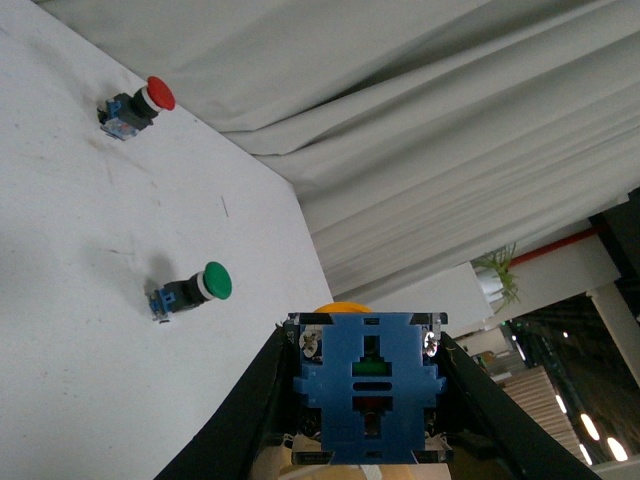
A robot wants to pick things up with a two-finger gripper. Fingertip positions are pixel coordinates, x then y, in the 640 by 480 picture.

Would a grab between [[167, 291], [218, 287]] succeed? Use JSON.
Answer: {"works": true}

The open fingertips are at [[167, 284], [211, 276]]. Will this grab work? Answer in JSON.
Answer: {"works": true}

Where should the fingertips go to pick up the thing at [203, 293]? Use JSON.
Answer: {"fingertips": [[182, 263], [207, 318]]}

